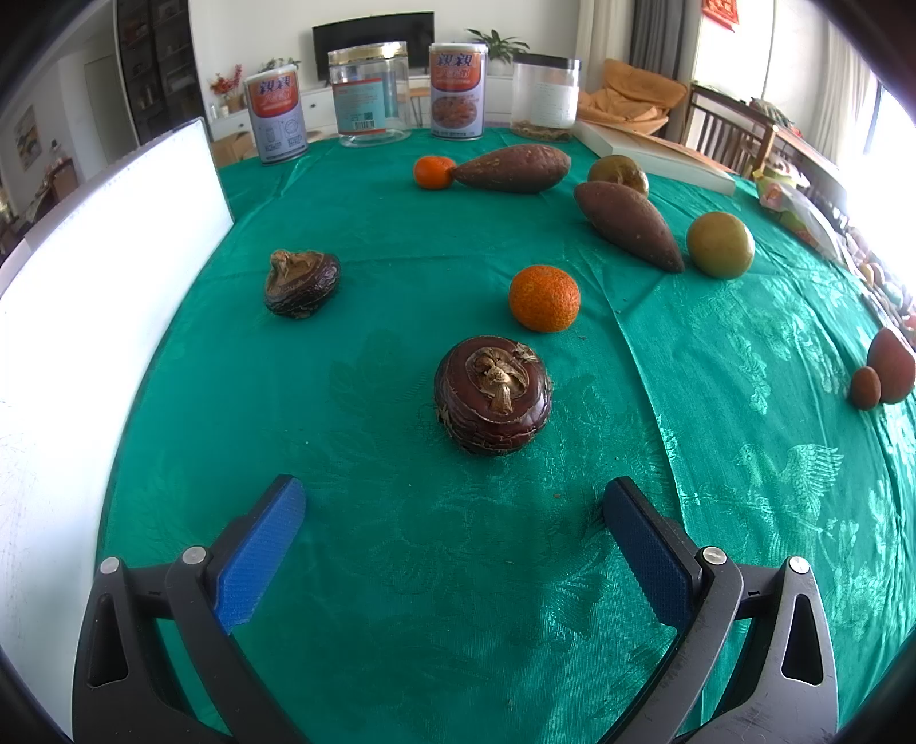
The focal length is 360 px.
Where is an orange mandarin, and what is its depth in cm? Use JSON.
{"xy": [544, 298], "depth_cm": 14.2}
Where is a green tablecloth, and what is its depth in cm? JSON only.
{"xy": [400, 573], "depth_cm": 9.8}
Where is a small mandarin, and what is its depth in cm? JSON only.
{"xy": [433, 172], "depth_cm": 23.4}
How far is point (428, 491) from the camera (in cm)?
11.5
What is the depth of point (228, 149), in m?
1.670
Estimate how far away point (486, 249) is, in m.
0.197
